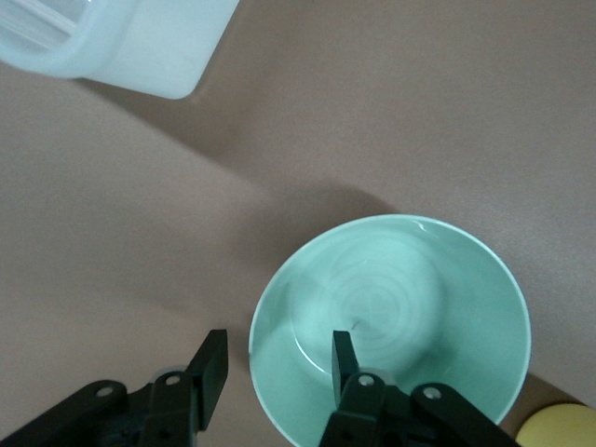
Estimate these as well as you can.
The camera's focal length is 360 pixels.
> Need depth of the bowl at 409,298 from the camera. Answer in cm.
19.6 cm
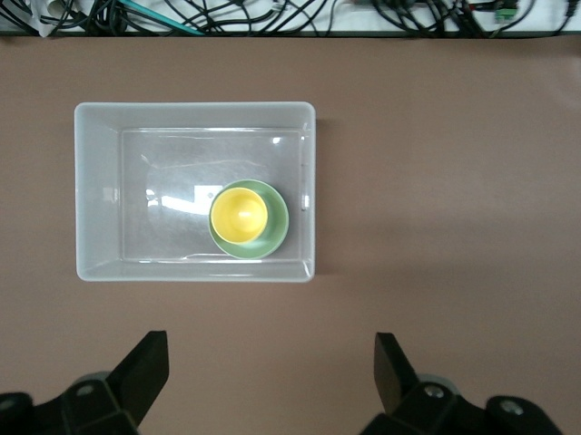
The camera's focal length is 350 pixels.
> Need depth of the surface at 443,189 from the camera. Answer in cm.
57.1 cm
